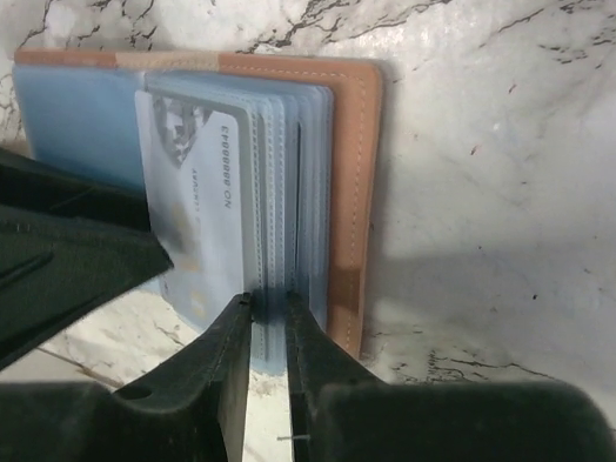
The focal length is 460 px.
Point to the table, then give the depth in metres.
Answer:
[496,134], 0.114 metres

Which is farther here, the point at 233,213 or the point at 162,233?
the point at 162,233

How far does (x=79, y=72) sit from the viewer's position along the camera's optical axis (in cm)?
16.2

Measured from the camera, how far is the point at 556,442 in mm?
31

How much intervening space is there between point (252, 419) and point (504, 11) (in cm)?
19.4

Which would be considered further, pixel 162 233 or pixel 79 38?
pixel 79 38

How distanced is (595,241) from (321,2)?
3.63 inches

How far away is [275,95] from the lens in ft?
0.399

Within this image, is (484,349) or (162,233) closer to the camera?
(484,349)

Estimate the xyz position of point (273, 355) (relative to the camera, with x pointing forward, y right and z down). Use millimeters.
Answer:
(155, -12, 42)

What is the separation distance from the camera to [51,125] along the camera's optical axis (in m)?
0.179

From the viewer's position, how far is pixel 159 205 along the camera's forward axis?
161 mm

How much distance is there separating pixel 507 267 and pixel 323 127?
62 mm

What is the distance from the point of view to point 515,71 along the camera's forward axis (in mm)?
107

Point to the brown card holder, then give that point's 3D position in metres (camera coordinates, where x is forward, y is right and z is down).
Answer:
(357, 169), at (0.134, 0.014, -0.018)

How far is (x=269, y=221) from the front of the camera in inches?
5.31

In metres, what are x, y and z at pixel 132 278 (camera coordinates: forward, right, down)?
(0.147, -0.057, 0.015)

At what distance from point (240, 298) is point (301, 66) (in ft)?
0.229

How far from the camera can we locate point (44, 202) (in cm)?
17.0
